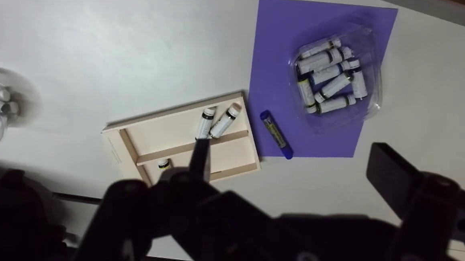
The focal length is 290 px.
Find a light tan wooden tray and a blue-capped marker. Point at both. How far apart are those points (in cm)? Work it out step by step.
Light tan wooden tray: pixel (154, 137), depth ≈ 61.2 cm
Blue-capped marker: pixel (265, 117), depth ≈ 59.8 cm
Offset across the image ≈ 23.2 cm
Depth offset = 61.2 − 59.8 = 1.4 cm
Distance = √(offset across the image² + depth offset²) = √(23.2² + 1.4²) = 23.2 cm
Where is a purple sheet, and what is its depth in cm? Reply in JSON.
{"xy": [290, 18], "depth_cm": 53.0}
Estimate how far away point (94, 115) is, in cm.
57.8
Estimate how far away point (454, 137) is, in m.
0.689
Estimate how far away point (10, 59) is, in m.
0.516
